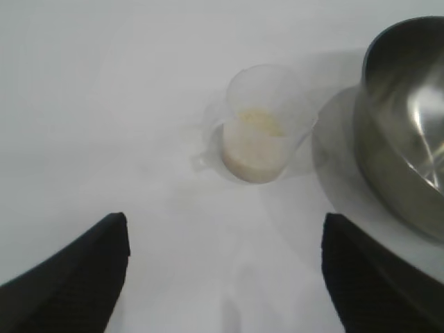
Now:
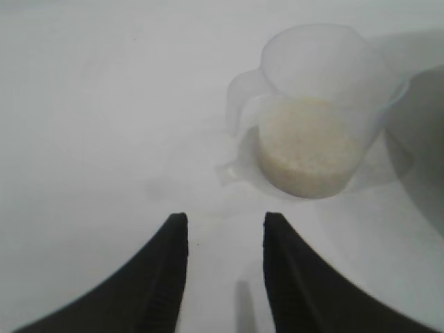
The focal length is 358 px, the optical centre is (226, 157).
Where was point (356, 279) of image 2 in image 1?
[278, 236]
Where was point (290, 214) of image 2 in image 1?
[240, 193]
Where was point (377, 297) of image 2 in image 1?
[290, 247]
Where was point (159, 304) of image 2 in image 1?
on the gripper
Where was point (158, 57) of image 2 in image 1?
[145, 61]
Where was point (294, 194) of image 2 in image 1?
[244, 179]
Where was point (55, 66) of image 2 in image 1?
[60, 64]
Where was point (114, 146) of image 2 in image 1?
[115, 137]
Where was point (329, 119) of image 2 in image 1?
[265, 139]
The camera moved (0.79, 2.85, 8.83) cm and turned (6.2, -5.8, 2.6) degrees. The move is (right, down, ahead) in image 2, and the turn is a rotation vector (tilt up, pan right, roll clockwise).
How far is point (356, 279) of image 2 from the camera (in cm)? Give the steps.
Same point in image 1: (278, 236)
Lens distortion: small
Corrected for the turn = (278, 236) rotated by (-6.2, 5.8, -2.6) degrees = (323, 277)
Shift in x = 323 - 356 = -33 px
Pixels from centre = 323 - 226 = 97 px
Depth = (focal length * move right - pixels from centre * move ahead) / shift = (358 * 0.79 - 97 * 8.83) / (-33) = (282.82 - 856.51) / (-33) = -573.69 / (-33) = 17.4 cm
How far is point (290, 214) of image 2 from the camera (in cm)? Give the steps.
Same point in image 1: (240, 193)
Lens distortion: small
Corrected for the turn = (240, 193) rotated by (-6.2, 5.8, -2.6) degrees = (280, 232)
Shift in y = 232 - 214 = 18 px
Pixels from centre = 232 - 157 = 75 px
Depth = (focal length * move down - pixels from centre * move ahead) / shift = (358 * 2.85 - 75 * 8.83) / 18 = (1020.3 - 662.25) / 18 = 358.05 / 18 = 19.9 cm
